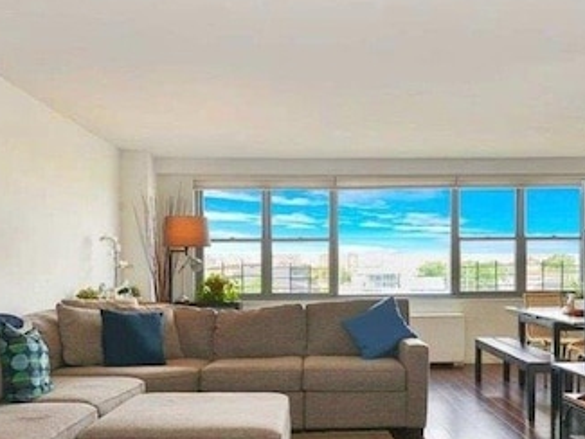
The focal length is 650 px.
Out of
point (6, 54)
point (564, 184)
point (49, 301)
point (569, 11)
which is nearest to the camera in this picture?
point (569, 11)

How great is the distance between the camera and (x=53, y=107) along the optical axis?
5.29m

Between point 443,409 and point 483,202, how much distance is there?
316 cm

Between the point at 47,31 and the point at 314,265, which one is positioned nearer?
the point at 47,31

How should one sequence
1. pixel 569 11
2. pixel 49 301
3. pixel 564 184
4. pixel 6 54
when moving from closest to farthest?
pixel 569 11 → pixel 6 54 → pixel 49 301 → pixel 564 184

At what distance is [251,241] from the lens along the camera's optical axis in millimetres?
7562

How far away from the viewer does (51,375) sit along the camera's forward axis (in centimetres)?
408

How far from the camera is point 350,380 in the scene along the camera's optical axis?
434cm

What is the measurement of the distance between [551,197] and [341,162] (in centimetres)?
249

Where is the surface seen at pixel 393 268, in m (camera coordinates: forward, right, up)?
(7.51, 1.19, -0.58)

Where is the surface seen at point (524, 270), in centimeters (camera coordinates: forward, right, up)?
(742, 272, -60)

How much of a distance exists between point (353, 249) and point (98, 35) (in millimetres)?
4470

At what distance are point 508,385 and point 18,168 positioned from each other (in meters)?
4.57

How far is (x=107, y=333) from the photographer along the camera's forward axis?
15.1ft

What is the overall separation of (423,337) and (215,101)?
363 centimetres

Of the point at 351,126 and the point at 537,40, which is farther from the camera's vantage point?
the point at 351,126

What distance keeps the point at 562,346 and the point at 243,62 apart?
398 centimetres

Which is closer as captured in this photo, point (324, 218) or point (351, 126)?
point (351, 126)

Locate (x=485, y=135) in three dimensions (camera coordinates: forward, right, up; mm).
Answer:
(6175, 1846, 792)

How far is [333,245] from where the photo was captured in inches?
296

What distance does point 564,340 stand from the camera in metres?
6.01

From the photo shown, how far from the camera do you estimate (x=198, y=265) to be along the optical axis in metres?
7.37

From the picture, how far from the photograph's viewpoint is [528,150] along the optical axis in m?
6.93
